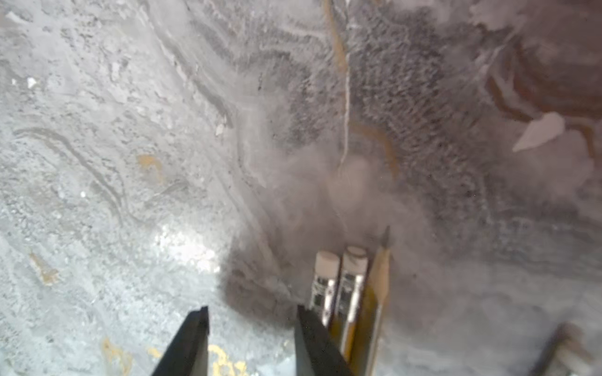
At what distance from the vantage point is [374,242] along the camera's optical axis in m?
0.103

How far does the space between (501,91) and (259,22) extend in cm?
7.0

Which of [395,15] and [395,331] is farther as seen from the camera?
[395,331]

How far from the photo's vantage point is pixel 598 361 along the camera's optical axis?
10.7cm

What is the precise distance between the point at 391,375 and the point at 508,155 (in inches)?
2.85

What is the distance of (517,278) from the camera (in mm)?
103

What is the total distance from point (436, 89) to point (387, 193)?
3.1 centimetres

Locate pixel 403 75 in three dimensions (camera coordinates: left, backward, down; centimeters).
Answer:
(-2.8, -9.1, -3.0)

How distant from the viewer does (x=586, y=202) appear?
3.83 inches

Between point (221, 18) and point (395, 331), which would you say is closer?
point (221, 18)

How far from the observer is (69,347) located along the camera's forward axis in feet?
0.393

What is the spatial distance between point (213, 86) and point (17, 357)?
0.442ft

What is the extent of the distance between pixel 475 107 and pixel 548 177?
0.026m

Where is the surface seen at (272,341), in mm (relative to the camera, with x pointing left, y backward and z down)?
(11, -113, 48)

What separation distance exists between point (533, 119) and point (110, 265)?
0.461 feet

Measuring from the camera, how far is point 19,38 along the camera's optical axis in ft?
0.303

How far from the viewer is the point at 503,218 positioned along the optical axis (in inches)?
3.91

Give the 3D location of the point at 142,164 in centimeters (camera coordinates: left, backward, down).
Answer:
(5.5, -10.1, -0.8)

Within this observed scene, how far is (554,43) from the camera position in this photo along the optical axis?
88mm

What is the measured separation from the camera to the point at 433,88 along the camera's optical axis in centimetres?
9.2
